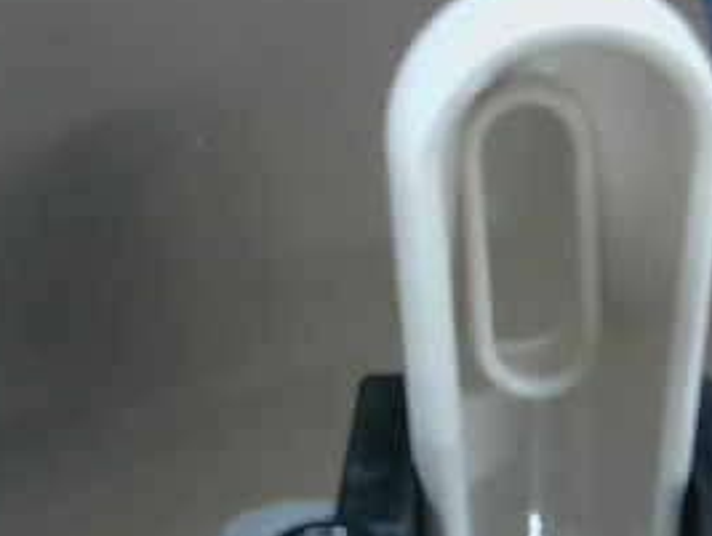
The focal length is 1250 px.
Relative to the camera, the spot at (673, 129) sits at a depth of 12.4 cm.
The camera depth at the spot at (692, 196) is 12.5 cm.
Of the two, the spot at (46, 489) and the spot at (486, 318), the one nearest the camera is the spot at (486, 318).
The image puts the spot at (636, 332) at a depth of 14.0 cm.
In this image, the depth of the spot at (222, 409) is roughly 22.4 cm.
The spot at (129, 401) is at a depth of 22.4 cm.
